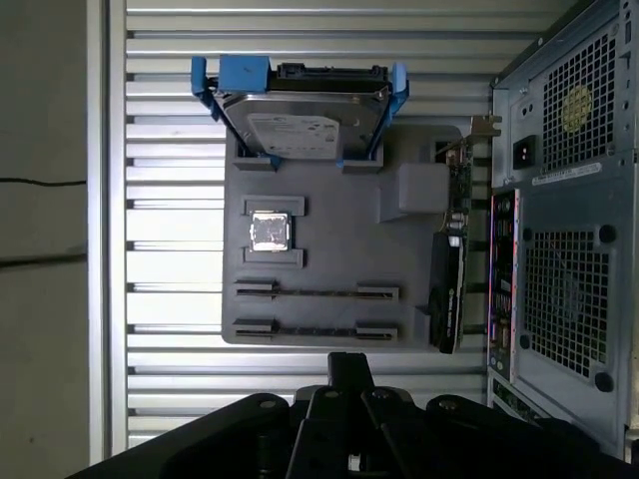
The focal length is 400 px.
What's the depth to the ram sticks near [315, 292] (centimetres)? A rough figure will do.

around 36 centimetres

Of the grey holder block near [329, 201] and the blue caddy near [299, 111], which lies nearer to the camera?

the blue caddy

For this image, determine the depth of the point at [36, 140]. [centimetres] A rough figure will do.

around 117 centimetres

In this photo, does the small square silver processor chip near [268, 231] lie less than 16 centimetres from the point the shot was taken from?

nope

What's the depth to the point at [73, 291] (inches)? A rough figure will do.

around 46 inches

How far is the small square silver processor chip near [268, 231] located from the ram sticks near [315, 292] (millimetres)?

around 70 millimetres

